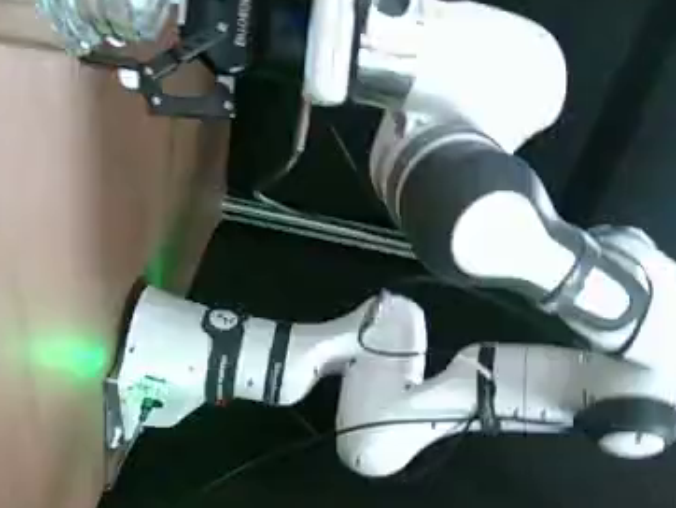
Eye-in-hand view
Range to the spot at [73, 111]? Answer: 0.63 meters
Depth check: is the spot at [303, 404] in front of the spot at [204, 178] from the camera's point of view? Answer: Yes
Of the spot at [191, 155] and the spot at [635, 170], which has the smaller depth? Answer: The spot at [191, 155]
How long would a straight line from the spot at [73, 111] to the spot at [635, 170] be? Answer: 1.18 meters
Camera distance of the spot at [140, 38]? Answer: 0.22 meters
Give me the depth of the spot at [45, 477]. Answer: 0.71 meters
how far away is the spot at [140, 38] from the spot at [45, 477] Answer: 0.61 meters
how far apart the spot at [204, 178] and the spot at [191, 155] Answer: 0.15 meters
